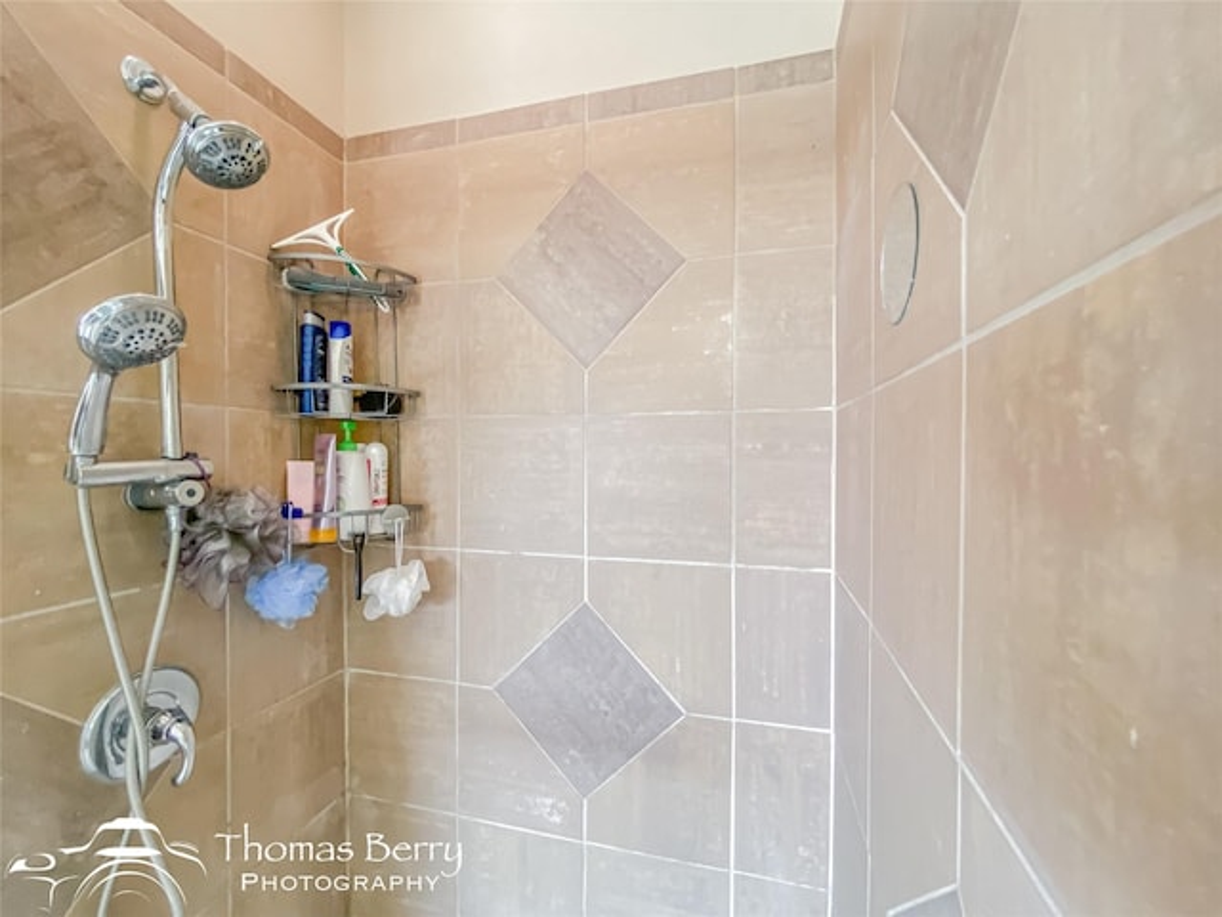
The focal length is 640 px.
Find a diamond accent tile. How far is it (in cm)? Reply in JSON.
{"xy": [590, 268], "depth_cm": 119.2}
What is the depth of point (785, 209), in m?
1.10
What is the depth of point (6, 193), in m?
0.82
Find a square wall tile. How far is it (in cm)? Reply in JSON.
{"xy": [919, 530], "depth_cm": 64.8}
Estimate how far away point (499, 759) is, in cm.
125.5
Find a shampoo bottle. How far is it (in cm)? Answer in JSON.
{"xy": [352, 482], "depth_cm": 118.7}
